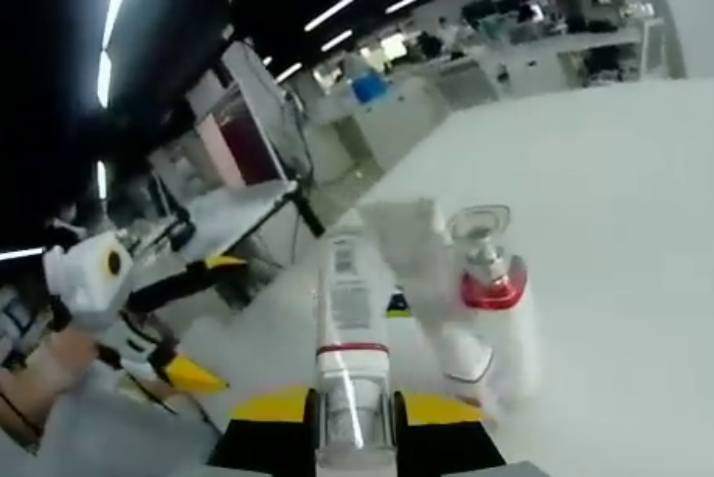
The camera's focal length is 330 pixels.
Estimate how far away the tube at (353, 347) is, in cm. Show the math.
True span ≈ 2.8 cm
Opposite edges: (316, 349), (387, 347)
Apparent span = √((387 - 316)² + (349 - 347)²) = 71 px
Depth = focal length × true span / apparent span = 330 × 2.8 / 71 = 13.0 cm
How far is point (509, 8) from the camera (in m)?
3.603
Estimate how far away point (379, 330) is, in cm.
12.9
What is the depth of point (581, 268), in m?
0.303
